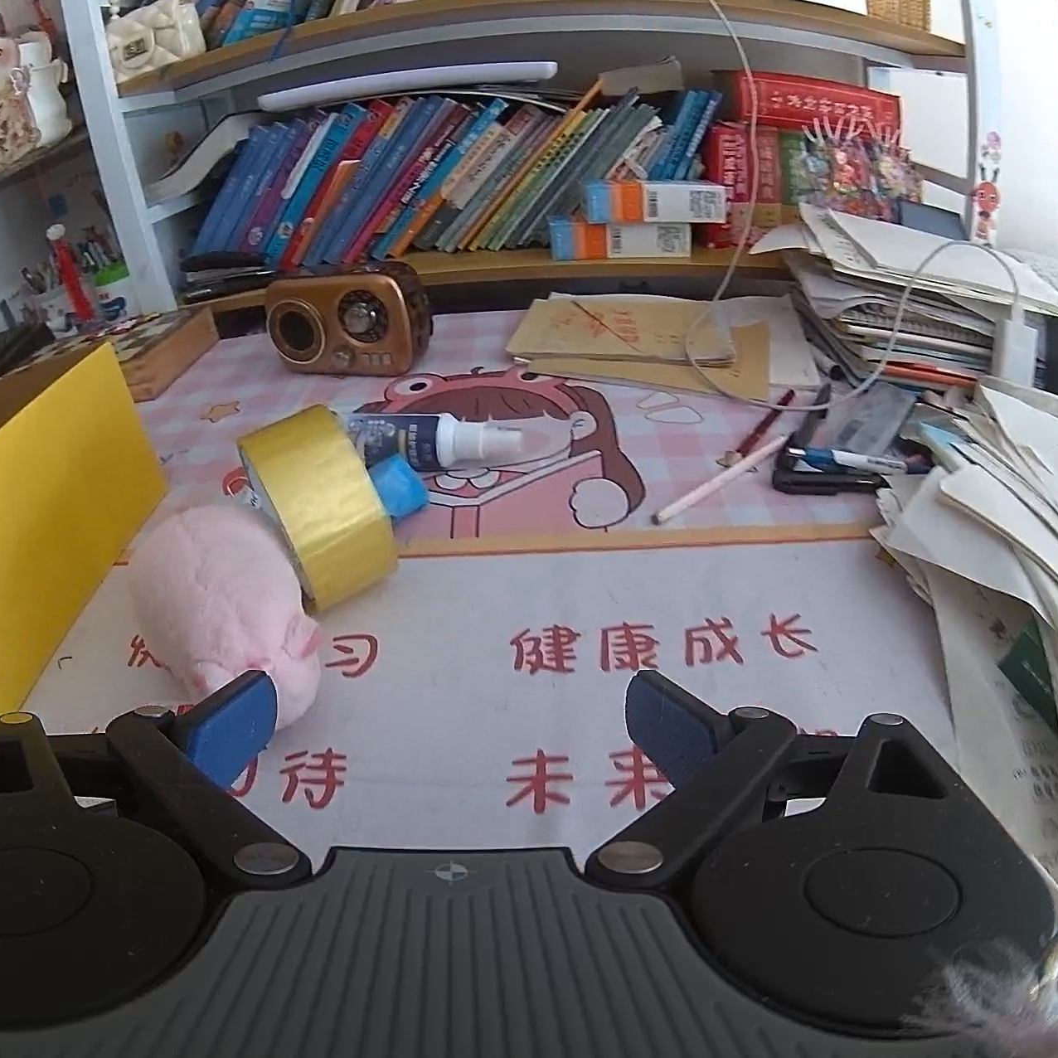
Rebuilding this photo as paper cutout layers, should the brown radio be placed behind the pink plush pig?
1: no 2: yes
2
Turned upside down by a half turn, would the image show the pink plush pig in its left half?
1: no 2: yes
1
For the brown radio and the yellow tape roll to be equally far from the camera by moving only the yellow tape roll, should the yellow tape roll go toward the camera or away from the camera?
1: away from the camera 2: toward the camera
1
